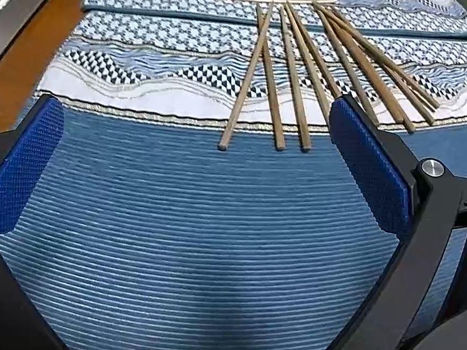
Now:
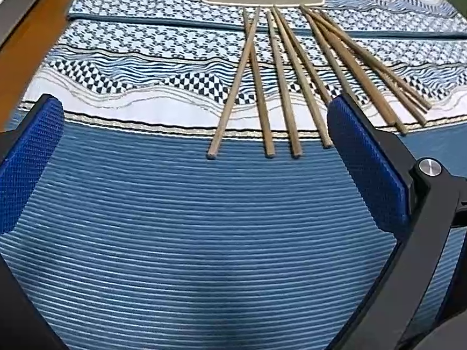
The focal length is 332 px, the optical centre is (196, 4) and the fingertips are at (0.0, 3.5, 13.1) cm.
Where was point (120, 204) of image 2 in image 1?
[131, 192]
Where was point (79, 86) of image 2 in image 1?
[94, 76]
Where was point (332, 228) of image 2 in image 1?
[337, 221]
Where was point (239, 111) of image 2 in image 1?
[251, 104]
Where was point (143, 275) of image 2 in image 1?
[151, 262]
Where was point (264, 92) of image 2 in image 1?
[275, 86]
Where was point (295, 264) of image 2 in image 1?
[299, 256]
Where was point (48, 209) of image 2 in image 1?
[58, 195]
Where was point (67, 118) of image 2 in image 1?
[81, 107]
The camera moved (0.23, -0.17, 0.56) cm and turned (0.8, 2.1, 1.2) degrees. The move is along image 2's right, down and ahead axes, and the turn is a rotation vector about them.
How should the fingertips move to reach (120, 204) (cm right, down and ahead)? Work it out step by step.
Match in image 1: (131, 192)
Lens distortion: too large to triangulate
Depth by eye: about 20.4 cm
Right of the camera: about -5.5 cm
Down from the camera: about 14.4 cm
From the fingertips = (right, down, depth) - fingertips = (-5.5, 14.4, 20.4) - (0.0, 3.5, 13.1) = (-5.5, 10.9, 7.3) cm
Between the fingers? no
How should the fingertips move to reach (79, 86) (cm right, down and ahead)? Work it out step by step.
Match in image 1: (94, 76)
Lens distortion: too large to triangulate
Depth by eye: about 30.4 cm
Right of the camera: about -11.4 cm
Down from the camera: about 8.0 cm
From the fingertips = (right, down, depth) - fingertips = (-11.4, 8.0, 30.4) - (0.0, 3.5, 13.1) = (-11.4, 4.5, 17.3) cm
Between the fingers? no
